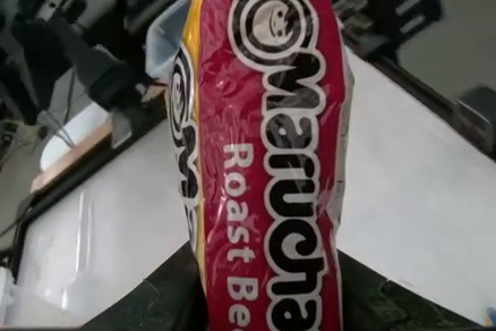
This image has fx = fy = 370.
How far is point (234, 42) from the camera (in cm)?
6.8
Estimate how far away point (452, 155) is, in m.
0.362
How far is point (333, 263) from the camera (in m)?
0.068
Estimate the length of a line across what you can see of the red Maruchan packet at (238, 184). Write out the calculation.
Physical size: about 3.5 cm
Edge pixels: (179, 184), (343, 184)
Apparent size = 343 - 179 = 164 px
